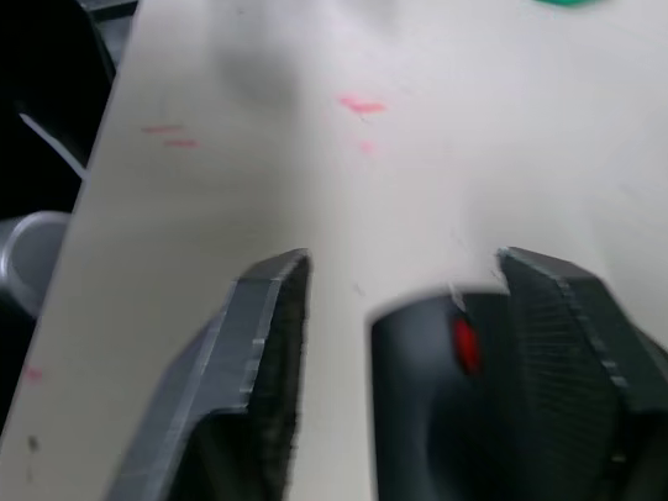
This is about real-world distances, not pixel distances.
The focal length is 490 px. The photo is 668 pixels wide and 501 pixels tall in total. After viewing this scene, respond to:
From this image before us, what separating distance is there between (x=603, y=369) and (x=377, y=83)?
18.3cm

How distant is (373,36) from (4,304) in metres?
0.289

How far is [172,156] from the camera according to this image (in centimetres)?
22.0

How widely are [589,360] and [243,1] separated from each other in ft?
0.879

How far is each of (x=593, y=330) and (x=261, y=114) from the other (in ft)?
0.617

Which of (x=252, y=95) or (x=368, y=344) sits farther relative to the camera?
(x=252, y=95)

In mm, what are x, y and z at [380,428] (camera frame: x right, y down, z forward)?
(13, 50, 136)

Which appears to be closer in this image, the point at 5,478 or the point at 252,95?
the point at 5,478

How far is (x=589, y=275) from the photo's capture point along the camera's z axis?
0.240ft

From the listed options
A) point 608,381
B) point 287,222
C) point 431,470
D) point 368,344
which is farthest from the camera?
point 287,222

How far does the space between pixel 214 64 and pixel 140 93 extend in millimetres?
40

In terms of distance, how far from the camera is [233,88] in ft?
0.767

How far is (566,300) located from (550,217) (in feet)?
0.371

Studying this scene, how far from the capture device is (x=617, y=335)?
0.205 ft

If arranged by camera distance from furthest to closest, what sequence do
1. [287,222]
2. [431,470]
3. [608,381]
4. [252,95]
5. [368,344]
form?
[252,95], [287,222], [368,344], [431,470], [608,381]

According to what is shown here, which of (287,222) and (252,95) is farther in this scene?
(252,95)

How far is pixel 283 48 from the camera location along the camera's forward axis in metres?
0.240

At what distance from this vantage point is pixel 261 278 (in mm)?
76

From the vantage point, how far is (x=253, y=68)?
0.780 feet

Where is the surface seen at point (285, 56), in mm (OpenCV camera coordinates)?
(-24, -97, 237)

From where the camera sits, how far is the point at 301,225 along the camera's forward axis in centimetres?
19.0

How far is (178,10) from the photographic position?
0.274 metres

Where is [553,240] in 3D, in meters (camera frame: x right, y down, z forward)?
(0.078, -0.004, 0.166)
